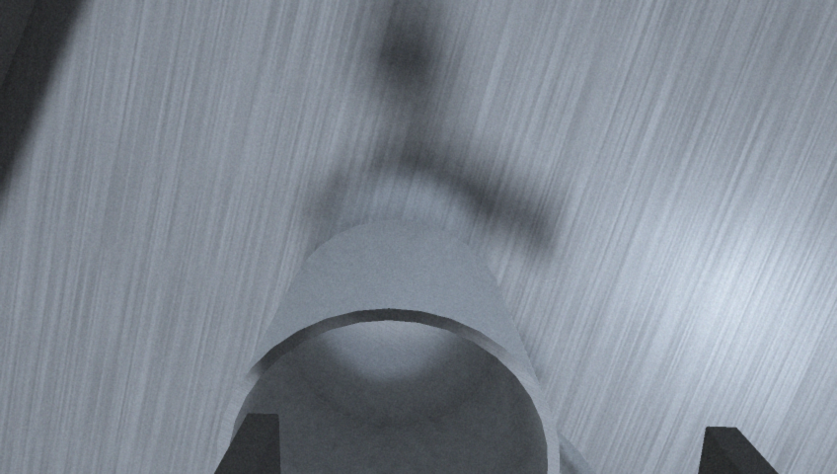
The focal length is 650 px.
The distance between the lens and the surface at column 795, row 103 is 0.231 metres.
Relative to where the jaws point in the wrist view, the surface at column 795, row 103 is 0.076 metres up.
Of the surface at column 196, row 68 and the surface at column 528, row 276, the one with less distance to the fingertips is the surface at column 528, row 276.
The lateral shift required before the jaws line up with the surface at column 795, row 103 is 0.115 metres right.
